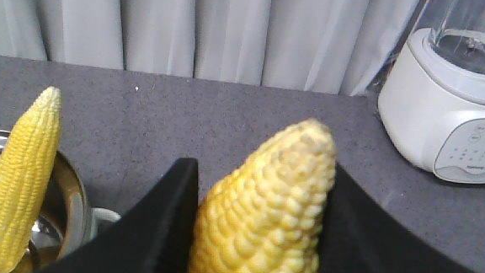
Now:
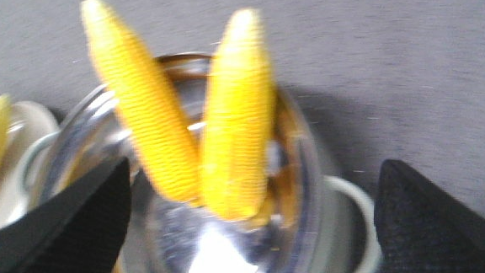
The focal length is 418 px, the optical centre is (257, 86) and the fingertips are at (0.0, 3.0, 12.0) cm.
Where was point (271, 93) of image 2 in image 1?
[54, 152]
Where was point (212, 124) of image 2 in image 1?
[0, 171]
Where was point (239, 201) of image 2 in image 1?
[6, 250]
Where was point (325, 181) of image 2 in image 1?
[92, 208]
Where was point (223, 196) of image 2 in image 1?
out of view
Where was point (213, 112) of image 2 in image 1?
[4, 161]
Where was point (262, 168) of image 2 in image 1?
[33, 218]
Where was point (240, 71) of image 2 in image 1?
[35, 128]
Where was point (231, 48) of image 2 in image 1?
[32, 112]
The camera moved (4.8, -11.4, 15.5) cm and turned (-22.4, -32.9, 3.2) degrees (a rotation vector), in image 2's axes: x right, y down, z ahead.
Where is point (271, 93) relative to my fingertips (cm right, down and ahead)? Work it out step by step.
Match in image 1: (54, 152)
Lens distortion: small
Without the rotation = (54, 152) rotated by (22.4, 32.9, -3.2) degrees = (309, -13)
Disparity in y = -13 - 93 = -106 px
Pixels from centre = -13 - 86 = -99 px
Depth = (focal length * move down - pixels from centre * move ahead) / disparity = (418 * (-11.4) - (-99) * 15.5) / (-106) = (-4765.2 - (-1534.5)) / (-106) = -3230.7 / (-106) = 30.5 cm
Right of the camera = (x - centre x) * depth / focal length = (271 - 257) * 30.5 / 418 = 1.0 cm
Down from the camera = (y - centre y) * depth / focal length = (93 - 86) * 30.5 / 418 = 0.5 cm
Offset = (right, down, depth) - fingertips = (1.0, 0.5, 30.5) - (0.0, 3.0, 12.0) = (1.0, -2.5, 18.5) cm
If I closed now, would that point be between the fingertips? no
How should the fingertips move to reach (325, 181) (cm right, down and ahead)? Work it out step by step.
Match in image 1: (92, 208)
Lens distortion: small
Without the rotation = (92, 208) rotated by (22.4, 32.9, -3.2) degrees = (347, 37)
Disparity in y = 37 - 181 = -144 px
Pixels from centre = 37 - 86 = -49 px
Depth = (focal length * move down - pixels from centre * move ahead) / disparity = (418 * (-11.4) - (-49) * 15.5) / (-144) = (-4765.2 - (-759.5)) / (-144) = -4005.7 / (-144) = 27.8 cm
Right of the camera = (x - centre x) * depth / focal length = (325 - 257) * 27.8 / 418 = 4.5 cm
Down from the camera = (y - centre y) * depth / focal length = (181 - 86) * 27.8 / 418 = 6.3 cm
Offset = (right, down, depth) - fingertips = (4.5, 6.3, 27.8) - (0.0, 3.0, 12.0) = (4.5, 3.3, 15.8) cm
If I closed now, would that point be between the fingertips? no
